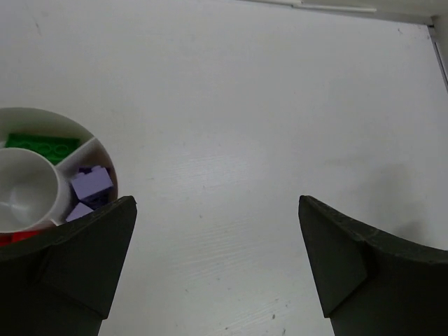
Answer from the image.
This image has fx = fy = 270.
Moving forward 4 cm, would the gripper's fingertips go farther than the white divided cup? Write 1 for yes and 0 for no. 0
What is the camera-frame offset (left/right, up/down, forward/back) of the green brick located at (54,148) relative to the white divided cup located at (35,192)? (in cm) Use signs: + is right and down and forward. 3.6, -4.3, -2.5
